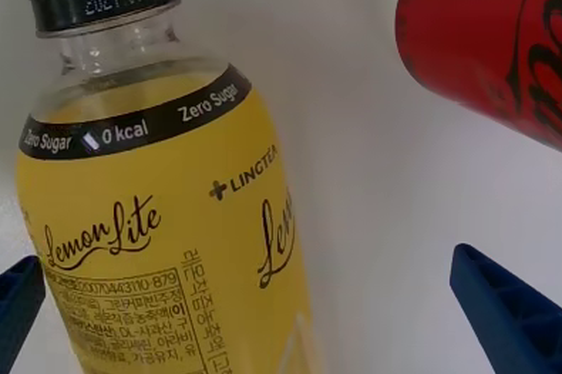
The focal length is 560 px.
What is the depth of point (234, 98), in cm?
12.1
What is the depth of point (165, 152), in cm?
10.9
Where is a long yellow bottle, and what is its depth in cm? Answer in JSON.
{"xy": [161, 212], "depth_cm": 10.9}
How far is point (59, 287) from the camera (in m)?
0.122
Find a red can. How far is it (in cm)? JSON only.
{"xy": [514, 29], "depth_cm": 12.2}
